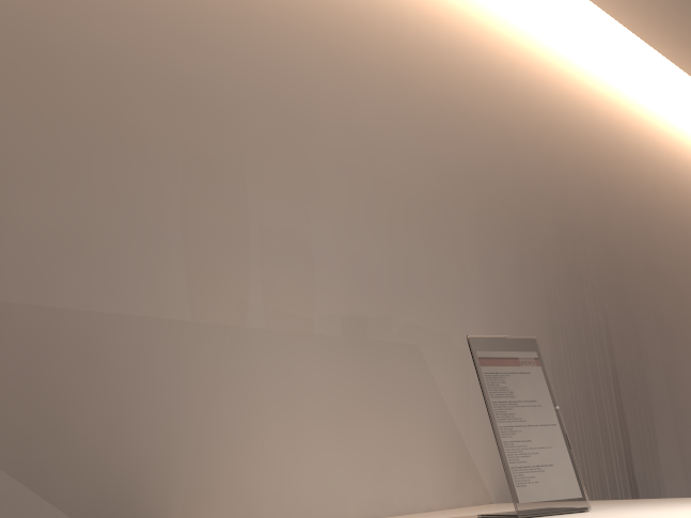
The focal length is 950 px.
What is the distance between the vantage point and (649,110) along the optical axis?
12.2ft

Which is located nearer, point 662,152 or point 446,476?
point 446,476

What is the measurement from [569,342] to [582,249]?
346 millimetres

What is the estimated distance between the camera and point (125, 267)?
1573mm

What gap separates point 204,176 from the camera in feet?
5.75

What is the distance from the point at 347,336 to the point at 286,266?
0.72 feet

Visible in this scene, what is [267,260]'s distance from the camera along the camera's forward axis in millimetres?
1845

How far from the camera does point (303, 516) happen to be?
5.88 feet

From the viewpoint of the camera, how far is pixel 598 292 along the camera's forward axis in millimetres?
3006

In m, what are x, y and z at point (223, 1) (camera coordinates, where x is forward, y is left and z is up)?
(1.88, 0.24, 0.52)

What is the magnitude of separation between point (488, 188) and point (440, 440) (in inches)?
29.4

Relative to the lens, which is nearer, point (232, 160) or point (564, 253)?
point (232, 160)

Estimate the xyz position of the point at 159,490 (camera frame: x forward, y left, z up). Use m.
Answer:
(1.55, 0.30, -0.37)

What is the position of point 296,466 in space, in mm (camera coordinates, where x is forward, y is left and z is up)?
(1802, 93, -391)

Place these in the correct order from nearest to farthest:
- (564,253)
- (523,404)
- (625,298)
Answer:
1. (523,404)
2. (564,253)
3. (625,298)

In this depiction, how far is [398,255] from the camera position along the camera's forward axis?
2192 mm

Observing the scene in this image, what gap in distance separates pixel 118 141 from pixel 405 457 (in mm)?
935

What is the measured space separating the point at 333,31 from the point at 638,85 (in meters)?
1.90

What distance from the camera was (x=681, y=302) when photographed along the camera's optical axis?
3566 millimetres

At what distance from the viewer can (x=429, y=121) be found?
2410mm

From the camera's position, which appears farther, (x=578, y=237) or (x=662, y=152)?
(x=662, y=152)

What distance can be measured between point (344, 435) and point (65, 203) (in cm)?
76

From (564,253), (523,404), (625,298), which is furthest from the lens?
(625,298)
